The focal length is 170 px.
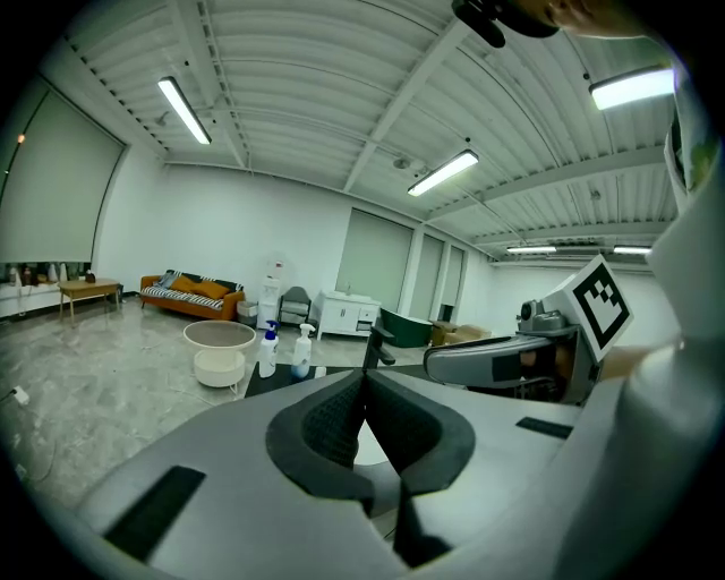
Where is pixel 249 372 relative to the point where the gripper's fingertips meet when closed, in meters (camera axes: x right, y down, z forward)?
(-1.168, 0.813, 1.374)

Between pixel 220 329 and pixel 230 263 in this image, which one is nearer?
pixel 220 329

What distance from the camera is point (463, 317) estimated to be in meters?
4.699

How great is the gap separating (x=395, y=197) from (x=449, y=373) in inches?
150.71

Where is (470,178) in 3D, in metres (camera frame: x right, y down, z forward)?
(1.704, -1.733, 2.152)

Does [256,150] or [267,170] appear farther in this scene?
[267,170]

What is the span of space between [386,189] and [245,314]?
3366 mm

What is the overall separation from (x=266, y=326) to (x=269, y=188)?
8.451ft

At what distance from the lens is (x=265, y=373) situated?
439 mm

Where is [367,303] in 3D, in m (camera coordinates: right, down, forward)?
(0.100, 0.266, 3.115)

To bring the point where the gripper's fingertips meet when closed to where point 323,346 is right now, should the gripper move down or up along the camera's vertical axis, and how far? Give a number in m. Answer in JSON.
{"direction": "down", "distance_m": 0.880}

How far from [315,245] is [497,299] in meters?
5.661

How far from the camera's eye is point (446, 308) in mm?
4755

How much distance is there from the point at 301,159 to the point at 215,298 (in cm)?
272.1

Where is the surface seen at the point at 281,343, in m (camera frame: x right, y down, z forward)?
(-1.204, 0.828, 2.360)

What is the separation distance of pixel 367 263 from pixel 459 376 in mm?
3660

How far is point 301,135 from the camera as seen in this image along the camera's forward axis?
6.140 feet

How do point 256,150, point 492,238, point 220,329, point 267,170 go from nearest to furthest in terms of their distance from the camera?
point 220,329 → point 256,150 → point 267,170 → point 492,238

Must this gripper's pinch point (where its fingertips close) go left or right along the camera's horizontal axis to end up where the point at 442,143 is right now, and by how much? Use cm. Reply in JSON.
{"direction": "right", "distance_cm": 99.7}

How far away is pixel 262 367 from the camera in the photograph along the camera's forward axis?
0.435 meters

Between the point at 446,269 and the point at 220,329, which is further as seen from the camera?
the point at 446,269

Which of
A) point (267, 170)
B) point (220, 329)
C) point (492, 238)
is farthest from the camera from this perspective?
point (492, 238)

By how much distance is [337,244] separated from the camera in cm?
333.6

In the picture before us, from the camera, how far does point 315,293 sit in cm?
326.7

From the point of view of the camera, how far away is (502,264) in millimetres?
4613

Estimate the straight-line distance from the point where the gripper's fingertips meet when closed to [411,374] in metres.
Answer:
0.676

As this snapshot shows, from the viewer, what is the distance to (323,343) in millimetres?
2738
